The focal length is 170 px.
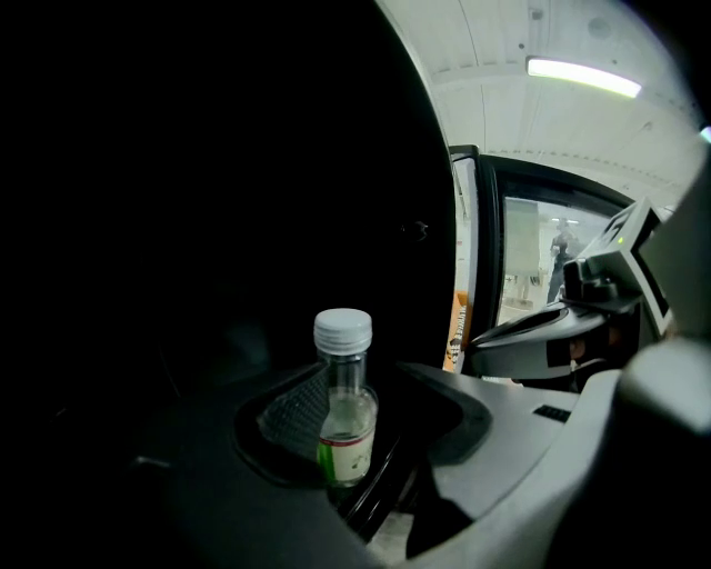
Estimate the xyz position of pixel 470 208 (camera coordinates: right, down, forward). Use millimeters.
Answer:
(143, -95, 181)

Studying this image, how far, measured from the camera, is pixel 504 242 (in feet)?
0.600

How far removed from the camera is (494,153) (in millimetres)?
146

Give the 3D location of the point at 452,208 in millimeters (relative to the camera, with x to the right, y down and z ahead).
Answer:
(119, -94, 186)

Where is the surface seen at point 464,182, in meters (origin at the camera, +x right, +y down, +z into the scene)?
(0.142, -0.133, 0.183)

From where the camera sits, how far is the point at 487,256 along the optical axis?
179 millimetres

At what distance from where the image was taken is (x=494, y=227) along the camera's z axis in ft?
0.559

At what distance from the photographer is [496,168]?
0.498 feet

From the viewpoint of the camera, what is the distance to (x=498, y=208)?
169 mm

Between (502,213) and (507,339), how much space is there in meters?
0.177

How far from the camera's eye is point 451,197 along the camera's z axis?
18.2cm

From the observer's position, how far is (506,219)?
0.591 ft

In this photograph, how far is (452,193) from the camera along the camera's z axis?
181 millimetres
